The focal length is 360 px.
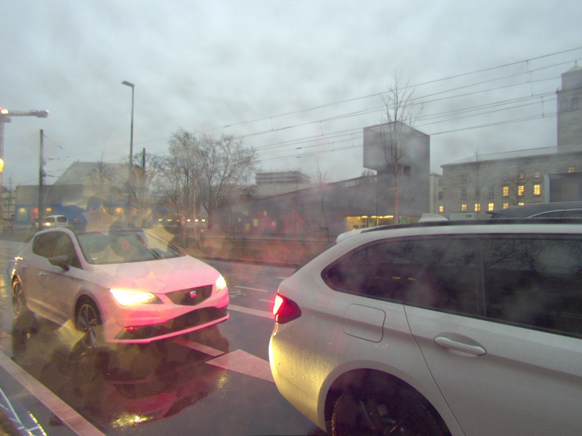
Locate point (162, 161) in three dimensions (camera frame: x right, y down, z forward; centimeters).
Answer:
(-2228, -956, 6272)

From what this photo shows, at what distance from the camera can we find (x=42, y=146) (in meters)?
33.7

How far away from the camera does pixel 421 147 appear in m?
47.1

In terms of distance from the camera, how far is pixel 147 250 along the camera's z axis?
246 inches

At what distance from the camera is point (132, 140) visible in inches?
770

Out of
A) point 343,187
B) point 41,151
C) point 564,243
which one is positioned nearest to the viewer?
point 564,243

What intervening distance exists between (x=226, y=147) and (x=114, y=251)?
74.8 m

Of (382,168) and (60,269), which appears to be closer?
(60,269)

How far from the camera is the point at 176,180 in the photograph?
66.6 meters

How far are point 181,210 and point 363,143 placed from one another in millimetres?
32185

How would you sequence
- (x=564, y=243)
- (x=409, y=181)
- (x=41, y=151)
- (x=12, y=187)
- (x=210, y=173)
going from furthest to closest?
1. (x=210, y=173)
2. (x=409, y=181)
3. (x=12, y=187)
4. (x=41, y=151)
5. (x=564, y=243)

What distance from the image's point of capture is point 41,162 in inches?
1326

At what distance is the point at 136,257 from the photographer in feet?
20.0

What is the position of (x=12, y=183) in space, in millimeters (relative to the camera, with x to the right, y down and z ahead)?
(-27743, -3357, 36286)

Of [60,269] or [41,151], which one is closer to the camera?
[60,269]

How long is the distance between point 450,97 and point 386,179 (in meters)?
42.6

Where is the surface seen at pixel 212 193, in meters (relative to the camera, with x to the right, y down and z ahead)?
(-16.08, -4.97, 74.95)

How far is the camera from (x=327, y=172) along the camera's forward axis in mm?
26091

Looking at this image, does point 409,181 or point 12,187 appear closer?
point 12,187

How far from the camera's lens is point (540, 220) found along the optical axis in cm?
171

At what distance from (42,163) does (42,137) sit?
2.37 m

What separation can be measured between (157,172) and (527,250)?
79.6m

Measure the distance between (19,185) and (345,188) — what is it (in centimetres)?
3593
